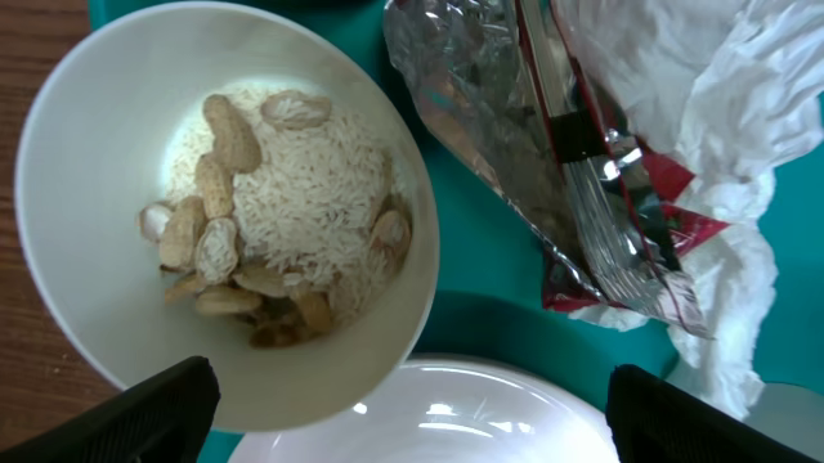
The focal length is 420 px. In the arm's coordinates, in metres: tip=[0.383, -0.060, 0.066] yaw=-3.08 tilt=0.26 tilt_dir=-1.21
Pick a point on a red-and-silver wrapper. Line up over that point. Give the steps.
Red-and-silver wrapper: pixel (571, 158)
Where the gripper would land: (414, 349)
Offset right in the image ≈ 0.033 m
Offset up in the image ≈ 0.050 m
Image right, in the arm's axes = (cos(yaw), sin(yaw)) = (cos(-3.08), sin(-3.08)) = (-0.998, -0.062)
Image up, in the arm's axes = (-sin(yaw), cos(yaw)) = (0.062, -0.998)
Move = offset right · image right + offset up · image up = 0.033 · (-0.998, -0.062) + 0.050 · (0.062, -0.998) = (-0.030, -0.052) m
New position = tip + move = (0.383, -0.060) + (-0.030, -0.052) = (0.353, -0.112) m
Length of the move = √((-0.030)² + (-0.052)²) = 0.060 m
Lined up to begin with (within 0.02 m)? 0.060 ≥ 0.02, so no
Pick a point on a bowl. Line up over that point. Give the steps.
Bowl: pixel (124, 88)
Where the gripper would land: (414, 349)
Offset right in the image ≈ -0.085 m
Offset up in the image ≈ 0.067 m
Image right, in the arm's axes = (cos(yaw), sin(yaw)) = (cos(-3.08), sin(-3.08)) = (-0.998, -0.062)
Image up, in the arm's axes = (-sin(yaw), cos(yaw)) = (0.062, -0.998)
Move = offset right · image right + offset up · image up = -0.085 · (-0.998, -0.062) + 0.067 · (0.062, -0.998) = (0.089, -0.062) m
New position = tip + move = (0.383, -0.060) + (0.089, -0.062) = (0.472, -0.122) m
Length of the move = √(0.089² + (-0.062)²) = 0.108 m
Lined up to begin with (within 0.02 m)? 0.108 ≥ 0.02, so no
